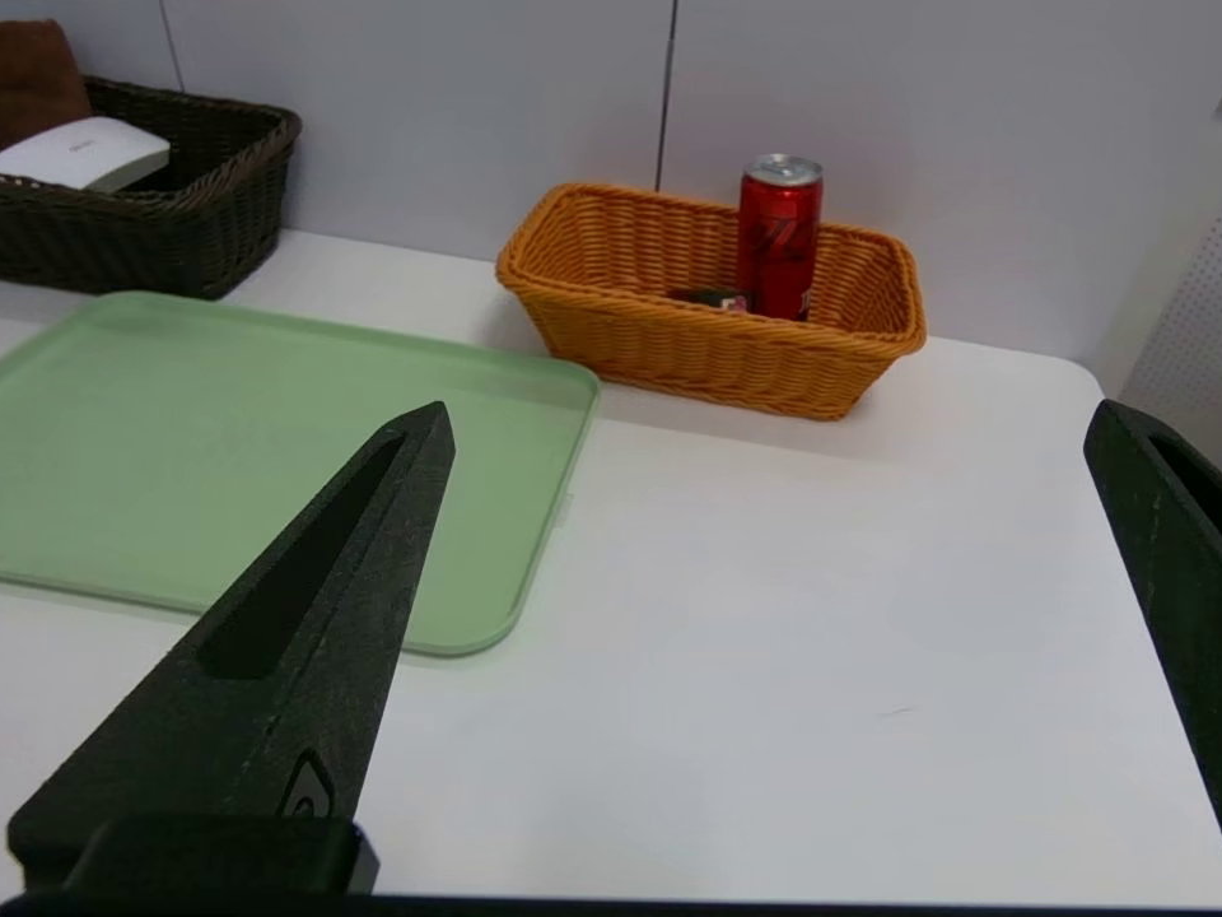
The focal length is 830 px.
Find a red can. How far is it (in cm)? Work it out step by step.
Pixel: (782, 189)
Opposite edges: (739, 232), (816, 239)
Span in pixels = sqrt((816 - 739)^2 + (239 - 232)^2) = 77 px
Real span ≈ 5.3 cm
Distance from the camera = focal length * real span / span in pixels = 830 * 5.3 / 77 = 57.1 cm
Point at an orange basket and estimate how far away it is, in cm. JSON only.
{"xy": [612, 246], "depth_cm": 69.3}
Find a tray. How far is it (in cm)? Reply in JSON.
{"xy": [108, 469], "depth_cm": 47.3}
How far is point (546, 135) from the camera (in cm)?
66.6
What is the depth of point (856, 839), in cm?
35.3
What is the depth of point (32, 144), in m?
0.604
